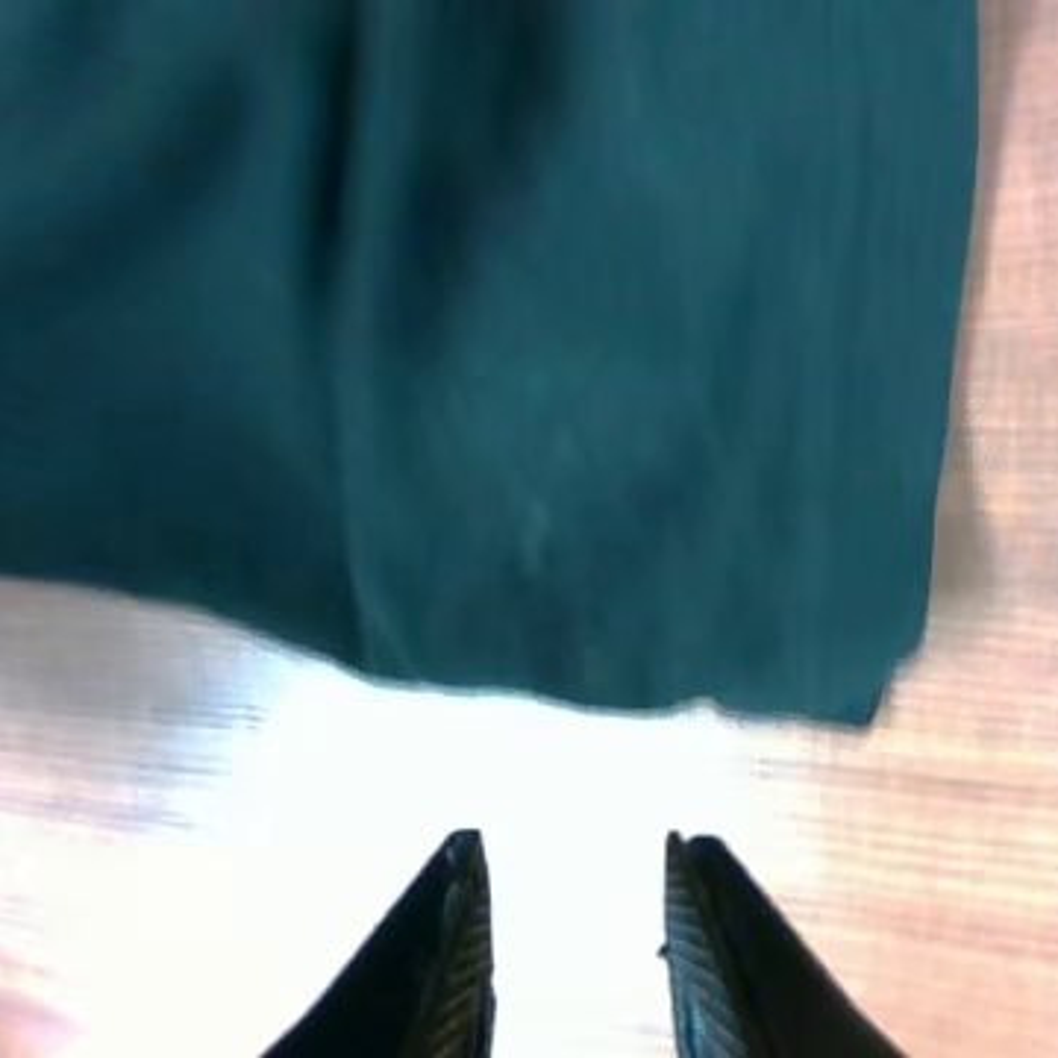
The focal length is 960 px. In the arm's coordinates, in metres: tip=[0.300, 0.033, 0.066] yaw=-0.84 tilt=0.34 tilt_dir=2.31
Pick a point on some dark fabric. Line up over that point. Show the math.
Dark fabric: pixel (377, 324)
Going straight down, the gripper lands at: (754, 556)
Gap right in the image ≈ -0.069 m
Gap up in the image ≈ 0.032 m
Image right, in the arm's axes = (cos(yaw), sin(yaw)) = (cos(-0.84), sin(-0.84)) = (0.667, -0.745)
Image up, in the arm's axes = (-sin(yaw), cos(yaw)) = (0.745, 0.667)
Move = gap right × image right + gap up × image up = -0.069 × (0.667, -0.745) + 0.032 × (0.745, 0.667) = (-0.022, 0.073) m
New position = tip + move = (0.300, 0.033) + (-0.022, 0.073) = (0.278, 0.106) m
Length of the move = √((-0.022)² + 0.073²) = 0.076 m
Already lined up (within 0.02 m)? 0.076 ≥ 0.02, so no
